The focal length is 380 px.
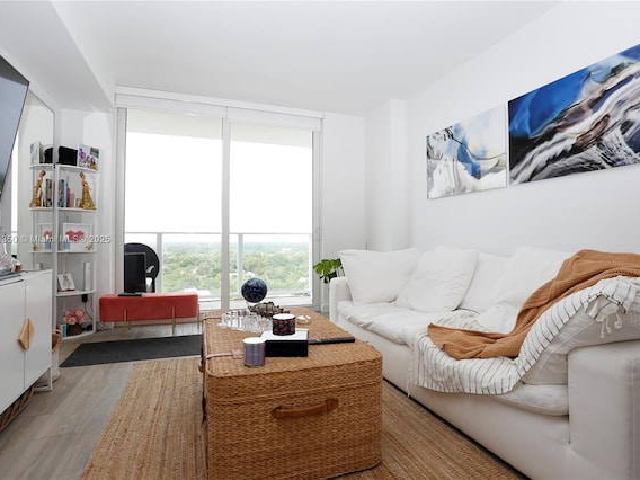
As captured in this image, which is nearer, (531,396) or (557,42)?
(531,396)

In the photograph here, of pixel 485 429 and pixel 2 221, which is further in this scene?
pixel 2 221

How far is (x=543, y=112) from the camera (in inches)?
103

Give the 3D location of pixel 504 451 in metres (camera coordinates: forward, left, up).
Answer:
(1.48, -0.72, -0.83)

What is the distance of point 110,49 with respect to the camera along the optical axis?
3226 millimetres

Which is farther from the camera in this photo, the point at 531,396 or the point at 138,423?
the point at 138,423

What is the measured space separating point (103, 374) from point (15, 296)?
39.3 inches

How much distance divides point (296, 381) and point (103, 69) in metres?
3.44

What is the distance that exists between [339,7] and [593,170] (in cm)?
197

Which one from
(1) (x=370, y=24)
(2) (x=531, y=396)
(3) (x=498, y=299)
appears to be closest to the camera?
(2) (x=531, y=396)

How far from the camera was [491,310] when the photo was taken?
2.21m

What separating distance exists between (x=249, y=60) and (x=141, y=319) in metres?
2.65

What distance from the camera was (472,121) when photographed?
3246 millimetres

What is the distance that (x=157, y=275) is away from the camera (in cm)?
492

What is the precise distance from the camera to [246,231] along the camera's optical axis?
543 cm

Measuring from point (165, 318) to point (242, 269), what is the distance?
69.1 inches

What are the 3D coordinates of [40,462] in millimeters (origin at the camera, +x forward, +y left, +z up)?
(1576, 1148, -913)

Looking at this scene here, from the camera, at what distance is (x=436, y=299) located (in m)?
2.69

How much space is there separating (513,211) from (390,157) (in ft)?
5.65

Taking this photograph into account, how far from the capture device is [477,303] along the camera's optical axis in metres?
2.60

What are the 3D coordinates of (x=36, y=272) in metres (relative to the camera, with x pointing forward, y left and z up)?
(2.22, 1.63, -0.19)

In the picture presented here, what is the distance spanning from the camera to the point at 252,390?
134 cm

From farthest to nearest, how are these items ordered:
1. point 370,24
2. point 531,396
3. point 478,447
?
point 370,24 → point 478,447 → point 531,396
